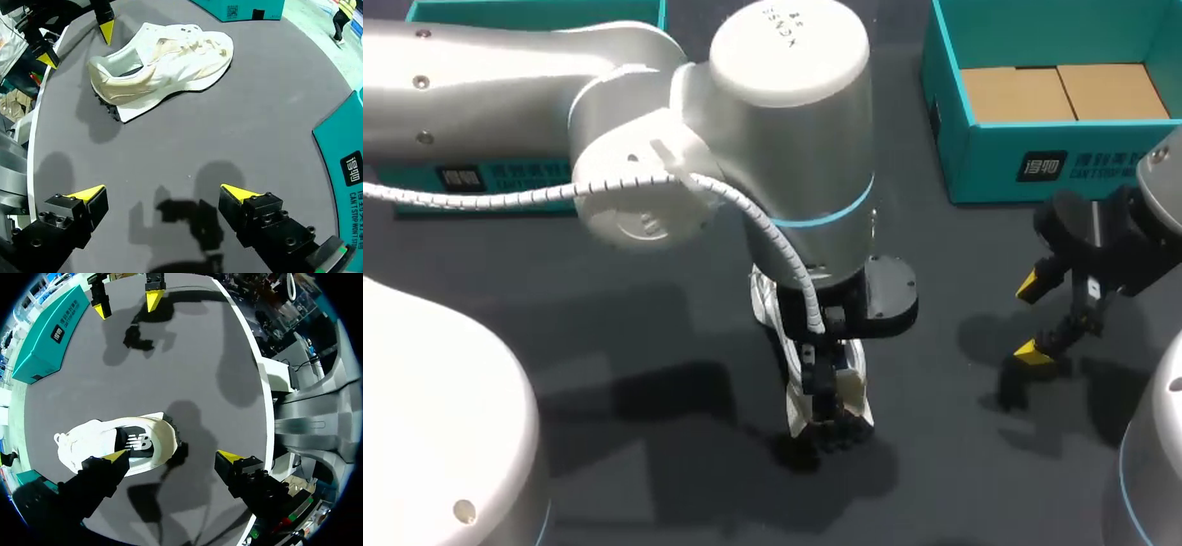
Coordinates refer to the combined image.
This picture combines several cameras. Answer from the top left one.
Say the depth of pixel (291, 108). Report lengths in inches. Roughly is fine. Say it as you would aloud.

ten inches

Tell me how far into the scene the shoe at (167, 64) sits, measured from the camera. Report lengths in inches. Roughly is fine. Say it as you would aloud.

nine inches

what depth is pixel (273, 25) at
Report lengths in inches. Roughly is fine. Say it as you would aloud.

fifteen inches

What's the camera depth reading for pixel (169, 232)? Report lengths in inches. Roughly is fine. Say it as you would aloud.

eight inches

